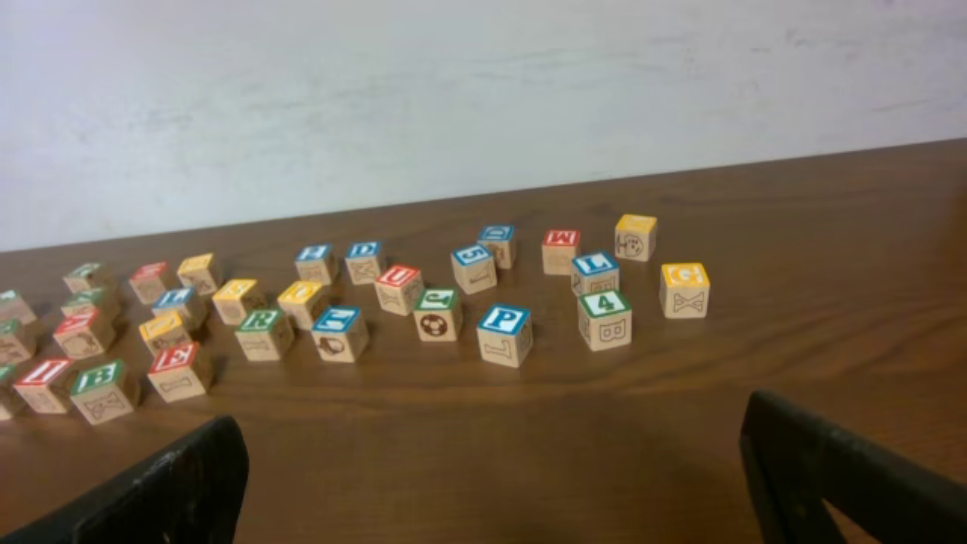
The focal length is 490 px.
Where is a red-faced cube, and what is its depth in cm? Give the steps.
Pixel: (401, 280)
Edges: (386, 310), (408, 267)
Apparent size = √((408 − 386)² + (310 − 267)²) = 48 px
Real size ≈ 4.2 cm
Depth = focal length × real size ÷ apparent size = 490 × 4.2 ÷ 48 = 42.9 cm
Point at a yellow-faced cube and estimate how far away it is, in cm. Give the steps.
Pixel: (686, 286)
Edges: (684, 263), (684, 318)
Apparent size = 318 − 263 = 55 px
Real size ≈ 4.1 cm
Depth = focal length × real size ÷ apparent size = 490 × 4.1 ÷ 55 = 36.5 cm
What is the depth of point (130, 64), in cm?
54.9
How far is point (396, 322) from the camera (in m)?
0.41
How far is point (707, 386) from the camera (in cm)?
31.1
